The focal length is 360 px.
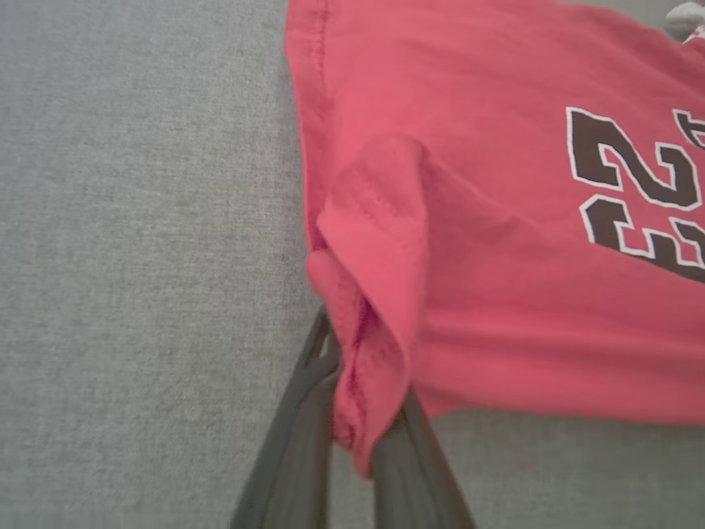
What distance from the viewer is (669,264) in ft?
0.525

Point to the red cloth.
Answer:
(363, 366)

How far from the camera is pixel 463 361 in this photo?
0.398ft

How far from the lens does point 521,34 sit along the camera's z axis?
0.202 metres

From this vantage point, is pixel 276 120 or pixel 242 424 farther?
pixel 276 120

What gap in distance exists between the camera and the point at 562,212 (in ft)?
0.528

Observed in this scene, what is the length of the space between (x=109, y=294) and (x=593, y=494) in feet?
0.636

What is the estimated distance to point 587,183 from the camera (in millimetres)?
171

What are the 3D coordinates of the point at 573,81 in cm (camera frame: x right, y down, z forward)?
(12.0, -9.9, 19.6)

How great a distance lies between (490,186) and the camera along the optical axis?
6.26 inches

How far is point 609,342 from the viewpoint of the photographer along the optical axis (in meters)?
0.128

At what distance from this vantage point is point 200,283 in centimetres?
12.7

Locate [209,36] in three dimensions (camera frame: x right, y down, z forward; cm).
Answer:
(-6.9, -11.0, 17.3)

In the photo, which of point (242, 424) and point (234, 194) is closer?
point (242, 424)

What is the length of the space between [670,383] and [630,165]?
0.111 m

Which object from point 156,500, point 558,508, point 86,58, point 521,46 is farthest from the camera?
point 521,46

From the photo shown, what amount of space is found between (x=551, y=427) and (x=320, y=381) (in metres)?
0.110

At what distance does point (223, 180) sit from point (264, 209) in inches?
0.80
